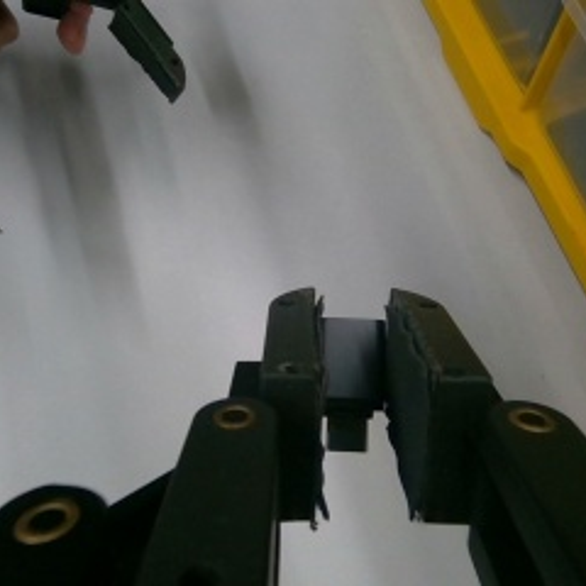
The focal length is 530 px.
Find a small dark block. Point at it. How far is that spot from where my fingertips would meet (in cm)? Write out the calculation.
Where the fingertips would meet: pixel (341, 323), depth ~ 11.2 cm
Small dark block: pixel (350, 367), depth ~ 9.2 cm
Ahead = object depth - fingertip depth = 9.2 - 11.2 = -2.0 cm
Right of the fingertips ~ 0.0 cm
Down from the fingertips ~ 0.6 cm
Total distance = sqrt(ahead**2 + right**2 + down**2) = sqrt((-2.0)**2 + 0.0**2 + 0.6**2) = 2.1 cm
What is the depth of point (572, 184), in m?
0.23
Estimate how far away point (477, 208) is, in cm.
25.7
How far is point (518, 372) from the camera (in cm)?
23.2
